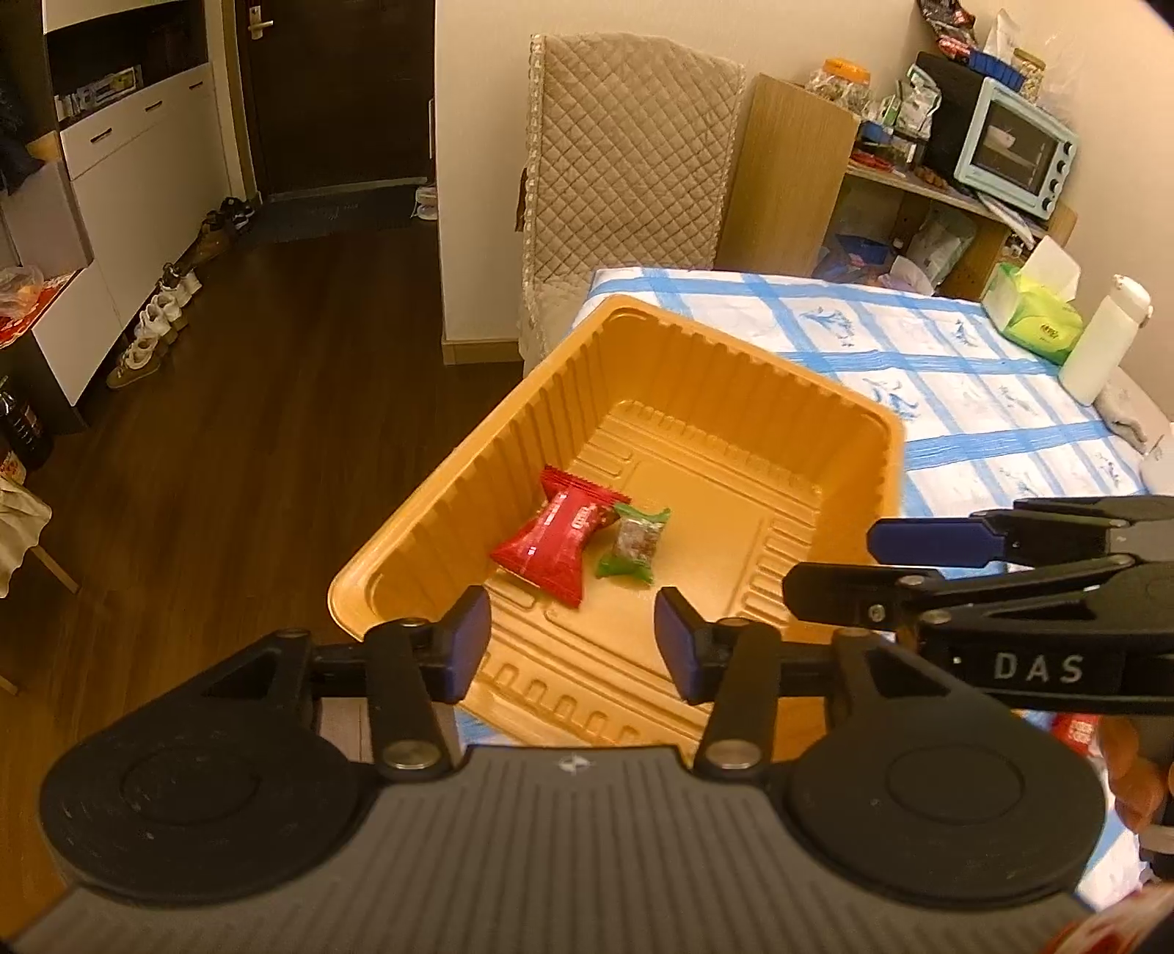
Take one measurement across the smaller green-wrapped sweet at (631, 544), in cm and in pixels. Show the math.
Real span ≈ 3.6 cm
Edge pixels: (624, 577), (640, 511)
Span in pixels = √((640 − 624)² + (577 − 511)²) = 68 px
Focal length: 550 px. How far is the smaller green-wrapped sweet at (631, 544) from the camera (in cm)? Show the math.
Distance = focal length × real span ÷ span in pixels = 550 × 3.6 ÷ 68 = 29.1 cm
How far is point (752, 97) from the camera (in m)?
1.051
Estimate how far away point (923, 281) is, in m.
1.100
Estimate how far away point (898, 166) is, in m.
0.911
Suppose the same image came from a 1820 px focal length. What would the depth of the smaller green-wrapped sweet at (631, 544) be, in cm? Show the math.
Distance = focal length × real span ÷ span in pixels = 1820 × 3.6 ÷ 68 = 96.4 cm
